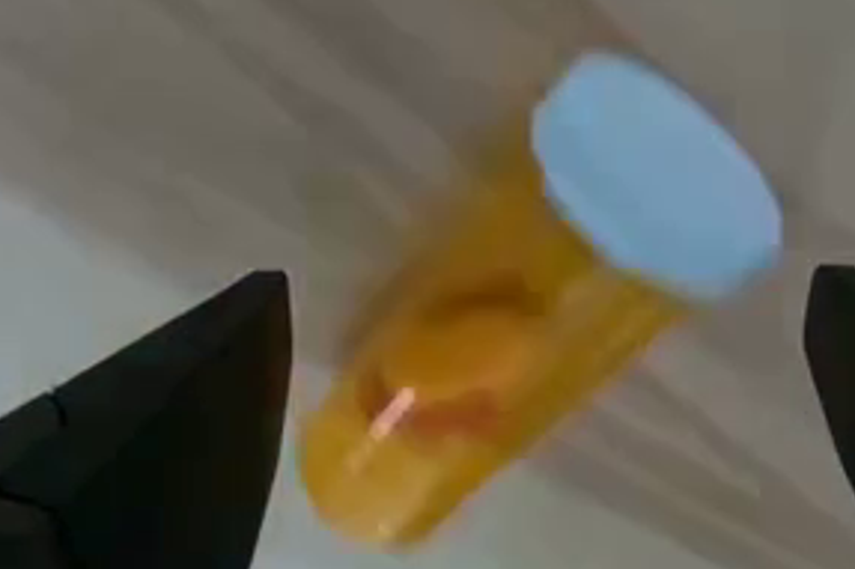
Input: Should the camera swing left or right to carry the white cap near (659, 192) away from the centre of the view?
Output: left
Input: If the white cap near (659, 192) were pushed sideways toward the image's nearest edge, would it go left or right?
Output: right
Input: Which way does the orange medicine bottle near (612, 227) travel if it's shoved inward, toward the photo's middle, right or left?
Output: left
